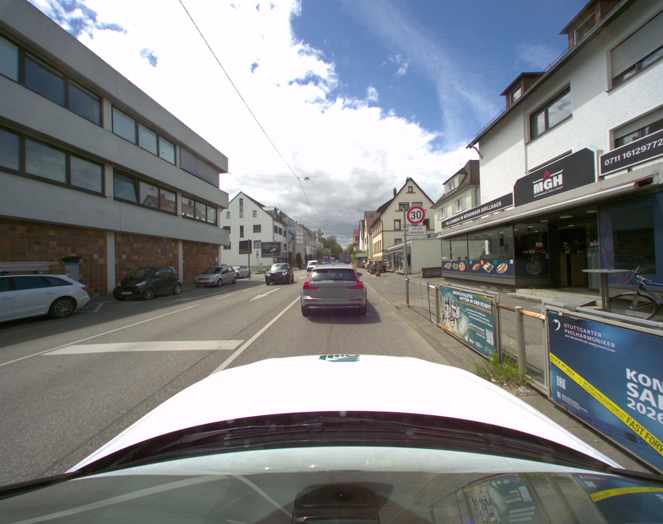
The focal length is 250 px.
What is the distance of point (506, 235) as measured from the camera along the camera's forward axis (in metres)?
13.8

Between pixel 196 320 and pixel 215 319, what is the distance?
18.5 inches

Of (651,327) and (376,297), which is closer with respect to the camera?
(651,327)

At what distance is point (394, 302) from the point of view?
8700 mm

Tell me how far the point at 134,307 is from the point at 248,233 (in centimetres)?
4346

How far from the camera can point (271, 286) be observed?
16.3 m

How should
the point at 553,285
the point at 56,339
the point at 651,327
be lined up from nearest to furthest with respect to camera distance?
the point at 651,327, the point at 56,339, the point at 553,285

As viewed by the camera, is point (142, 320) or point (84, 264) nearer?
point (142, 320)

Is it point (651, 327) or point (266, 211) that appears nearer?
point (651, 327)

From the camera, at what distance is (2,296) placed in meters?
6.53

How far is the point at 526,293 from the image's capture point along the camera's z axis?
338 inches

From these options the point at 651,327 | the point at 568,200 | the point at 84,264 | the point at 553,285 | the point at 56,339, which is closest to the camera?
the point at 651,327

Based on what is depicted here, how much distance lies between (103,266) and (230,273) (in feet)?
23.9

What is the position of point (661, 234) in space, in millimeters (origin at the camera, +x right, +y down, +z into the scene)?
(6413, -509, 4888)

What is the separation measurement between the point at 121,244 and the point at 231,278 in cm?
689

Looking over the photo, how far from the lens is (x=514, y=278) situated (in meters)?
9.06

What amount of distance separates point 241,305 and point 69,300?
17.5 ft

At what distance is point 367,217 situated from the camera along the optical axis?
185 feet

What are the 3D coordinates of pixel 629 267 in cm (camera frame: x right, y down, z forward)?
(646, 16, 545)

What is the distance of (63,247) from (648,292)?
19847mm

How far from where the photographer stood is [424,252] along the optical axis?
71.4 feet

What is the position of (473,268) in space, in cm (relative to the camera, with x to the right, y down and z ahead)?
(655, 39, 1182)

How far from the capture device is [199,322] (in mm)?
6485
